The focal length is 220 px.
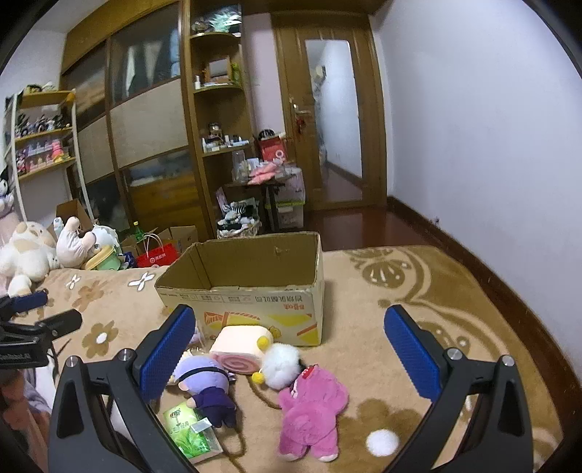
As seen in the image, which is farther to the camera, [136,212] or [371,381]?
[136,212]

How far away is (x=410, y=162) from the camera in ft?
5.157

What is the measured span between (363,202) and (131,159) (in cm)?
204.4

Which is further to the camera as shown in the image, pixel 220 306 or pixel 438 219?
pixel 438 219

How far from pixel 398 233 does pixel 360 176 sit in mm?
733

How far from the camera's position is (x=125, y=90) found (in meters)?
1.006

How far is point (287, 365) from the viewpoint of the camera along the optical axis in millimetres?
229

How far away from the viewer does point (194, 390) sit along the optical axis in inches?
7.78

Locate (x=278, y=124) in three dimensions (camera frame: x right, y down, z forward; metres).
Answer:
(-0.098, -1.002, 1.735)

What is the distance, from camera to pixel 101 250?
0.805 meters

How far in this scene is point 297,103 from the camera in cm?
166.3

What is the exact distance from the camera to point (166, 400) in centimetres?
21.9

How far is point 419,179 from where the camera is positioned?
1.490 metres

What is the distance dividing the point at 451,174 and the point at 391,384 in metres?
1.381

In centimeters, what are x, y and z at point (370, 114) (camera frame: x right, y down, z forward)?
(72.9, -115.0, 169.7)

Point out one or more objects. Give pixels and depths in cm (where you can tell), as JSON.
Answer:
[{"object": "white wall", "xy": [473, 120]}, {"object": "brown wooden door", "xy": [329, 120], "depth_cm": 178.0}]

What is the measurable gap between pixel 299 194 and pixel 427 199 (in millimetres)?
972
